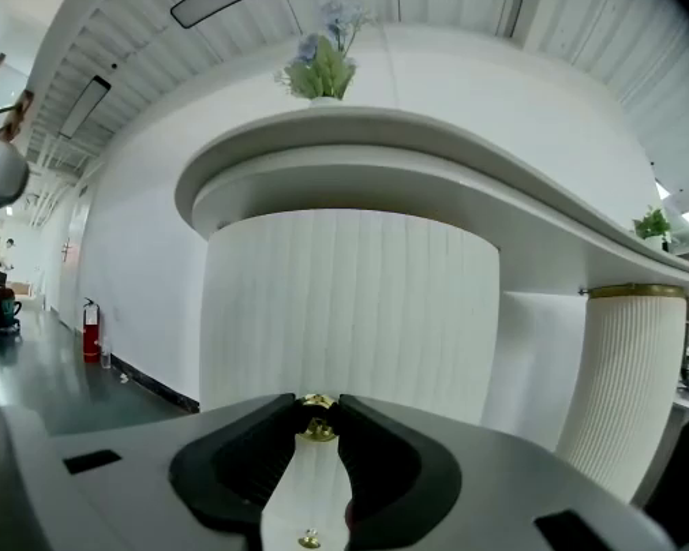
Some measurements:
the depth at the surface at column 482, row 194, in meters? The camera is 0.129 meters from the surface at column 482, row 194.
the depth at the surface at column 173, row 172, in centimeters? Approximately 96.1 centimeters.
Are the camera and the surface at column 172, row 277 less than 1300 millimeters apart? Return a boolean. True
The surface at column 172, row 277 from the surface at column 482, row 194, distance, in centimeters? It's about 119.5 centimeters.
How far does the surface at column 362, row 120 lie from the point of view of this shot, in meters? Depth: 0.106 meters.
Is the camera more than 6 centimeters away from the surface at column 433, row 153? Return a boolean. True
